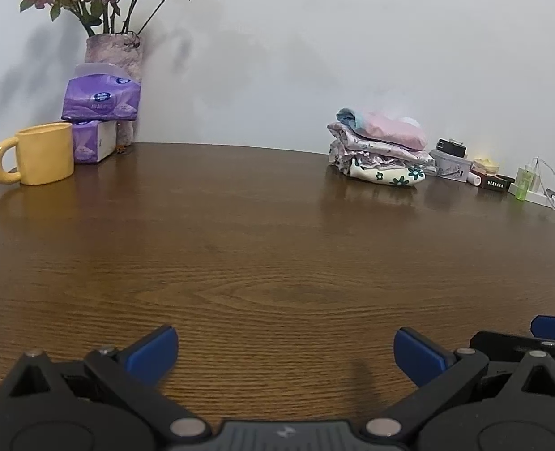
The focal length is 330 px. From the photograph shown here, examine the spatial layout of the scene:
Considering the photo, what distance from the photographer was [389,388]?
0.159 m

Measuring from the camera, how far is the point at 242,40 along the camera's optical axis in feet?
2.210

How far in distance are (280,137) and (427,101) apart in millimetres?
411

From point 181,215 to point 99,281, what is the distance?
0.453 feet

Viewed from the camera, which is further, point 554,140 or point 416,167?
point 554,140

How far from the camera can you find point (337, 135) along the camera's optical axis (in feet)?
2.010

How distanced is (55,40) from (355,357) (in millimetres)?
892

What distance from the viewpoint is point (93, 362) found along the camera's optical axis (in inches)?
3.15

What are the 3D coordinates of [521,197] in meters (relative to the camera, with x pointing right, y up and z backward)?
(0.705, 0.097, -0.779)

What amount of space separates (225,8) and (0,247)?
2.189 ft

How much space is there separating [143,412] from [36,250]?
254mm

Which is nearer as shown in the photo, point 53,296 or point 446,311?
point 53,296

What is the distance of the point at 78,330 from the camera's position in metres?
0.166

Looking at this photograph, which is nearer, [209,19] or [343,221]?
[343,221]

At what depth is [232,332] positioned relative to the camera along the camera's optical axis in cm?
18.8

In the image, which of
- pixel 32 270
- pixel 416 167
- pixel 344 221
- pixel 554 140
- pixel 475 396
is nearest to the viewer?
pixel 475 396

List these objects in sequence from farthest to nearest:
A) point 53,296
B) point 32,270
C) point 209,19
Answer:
point 209,19 > point 32,270 > point 53,296

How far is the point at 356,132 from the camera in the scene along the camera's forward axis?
551mm

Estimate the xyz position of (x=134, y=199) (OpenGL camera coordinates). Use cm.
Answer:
(-17.1, 3.3, -37.1)

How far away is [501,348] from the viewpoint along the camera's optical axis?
125 mm

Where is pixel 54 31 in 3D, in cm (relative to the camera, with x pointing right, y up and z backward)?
(-54.2, 48.6, -57.3)

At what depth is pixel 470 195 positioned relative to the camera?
65.5 centimetres

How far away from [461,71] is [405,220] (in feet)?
2.095
